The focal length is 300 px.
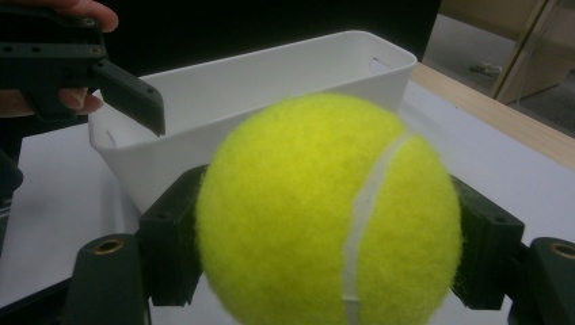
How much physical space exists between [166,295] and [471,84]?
6.964 feet

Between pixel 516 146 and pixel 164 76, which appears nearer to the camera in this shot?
pixel 164 76

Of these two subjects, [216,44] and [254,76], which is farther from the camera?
[216,44]

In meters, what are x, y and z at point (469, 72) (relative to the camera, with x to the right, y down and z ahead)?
(1.181, -0.581, 1.892)

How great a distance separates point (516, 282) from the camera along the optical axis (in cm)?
6.5

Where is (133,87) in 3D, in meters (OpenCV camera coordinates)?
(-0.073, -0.035, 0.139)

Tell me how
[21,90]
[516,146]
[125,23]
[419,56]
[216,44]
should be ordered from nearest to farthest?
[21,90] < [516,146] < [125,23] < [216,44] < [419,56]

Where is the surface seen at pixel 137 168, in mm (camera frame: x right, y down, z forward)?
(-101, 4, 199)

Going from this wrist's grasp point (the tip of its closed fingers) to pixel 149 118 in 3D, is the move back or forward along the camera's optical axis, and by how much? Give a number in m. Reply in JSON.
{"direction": "forward", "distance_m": 0.036}

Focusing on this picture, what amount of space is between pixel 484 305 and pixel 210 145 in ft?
0.600

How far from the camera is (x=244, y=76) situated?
0.966 ft

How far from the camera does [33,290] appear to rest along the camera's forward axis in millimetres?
217

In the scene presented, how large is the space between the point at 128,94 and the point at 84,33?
0.151ft

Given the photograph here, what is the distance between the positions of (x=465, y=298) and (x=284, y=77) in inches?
10.93

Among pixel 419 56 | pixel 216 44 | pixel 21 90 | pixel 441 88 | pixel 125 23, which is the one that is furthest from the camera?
pixel 419 56

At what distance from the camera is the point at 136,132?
10.68 inches

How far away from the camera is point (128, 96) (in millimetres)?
143

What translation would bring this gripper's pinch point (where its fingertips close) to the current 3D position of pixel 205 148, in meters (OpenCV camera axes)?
(-0.068, -0.017, 0.101)

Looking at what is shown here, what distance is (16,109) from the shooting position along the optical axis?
0.162m

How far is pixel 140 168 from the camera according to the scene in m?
0.199

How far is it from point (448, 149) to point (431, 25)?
3.973 ft

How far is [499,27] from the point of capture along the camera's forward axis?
1431 mm

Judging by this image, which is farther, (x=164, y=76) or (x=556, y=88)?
(x=556, y=88)

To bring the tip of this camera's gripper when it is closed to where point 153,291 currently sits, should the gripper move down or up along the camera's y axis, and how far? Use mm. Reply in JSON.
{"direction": "down", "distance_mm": 23}

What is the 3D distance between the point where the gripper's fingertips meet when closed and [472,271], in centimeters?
5.9

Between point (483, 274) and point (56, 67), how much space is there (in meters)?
0.183

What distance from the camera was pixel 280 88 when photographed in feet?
1.055
